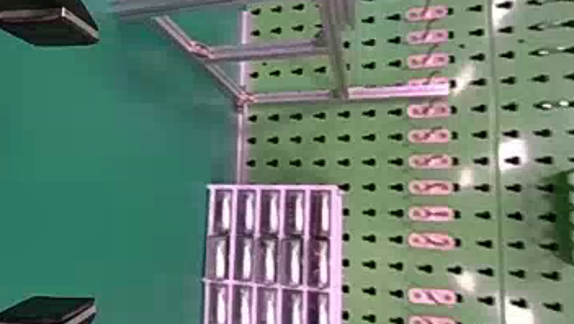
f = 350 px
Question: Please verify whether the lens is less than 7 inches from point x=10, y=108.
Answer: No

Question: 40 inches — is point x=336, y=243 closer than that to the camera?
Answer: Yes

Question: distance from point x=329, y=64 to point x=336, y=243, in inches?
Answer: Roughly 15.9 inches.

Question: Is it more than 40 inches from the camera to point x=329, y=64?
Answer: No

Question: Tell me the distance from the viewpoint to point x=470, y=118. (Unit: inches)
Answer: 26.1 inches, roughly.

Question: how far away is point x=136, y=25 from the camera in this shot
(Unit: inches)
Answer: Its depth is about 16.5 inches.

Question: Range to point x=533, y=33, in inches?
Answer: Depth: 27.4 inches.

Question: Give me the depth of point x=403, y=45. (Unit: inches)
Answer: 29.8 inches, roughly.

